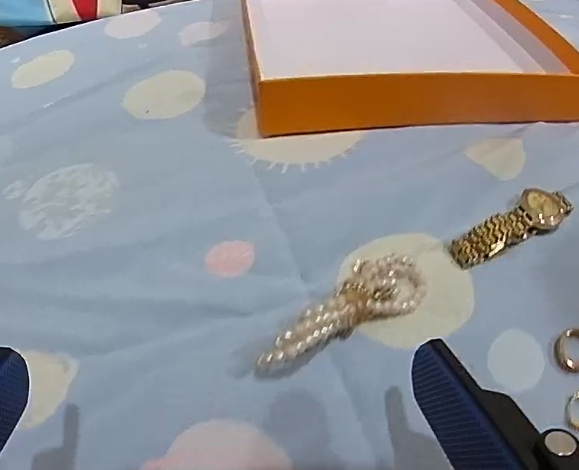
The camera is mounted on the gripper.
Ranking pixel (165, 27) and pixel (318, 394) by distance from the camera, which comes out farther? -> Pixel (165, 27).
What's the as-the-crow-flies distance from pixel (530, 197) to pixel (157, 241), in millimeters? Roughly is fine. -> 167 millimeters.
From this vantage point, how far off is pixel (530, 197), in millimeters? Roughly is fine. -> 195 millimeters.
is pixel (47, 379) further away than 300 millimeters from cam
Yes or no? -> No.
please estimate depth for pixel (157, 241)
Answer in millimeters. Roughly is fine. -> 191 millimeters.
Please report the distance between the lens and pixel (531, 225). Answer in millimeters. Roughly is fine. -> 189 millimeters.
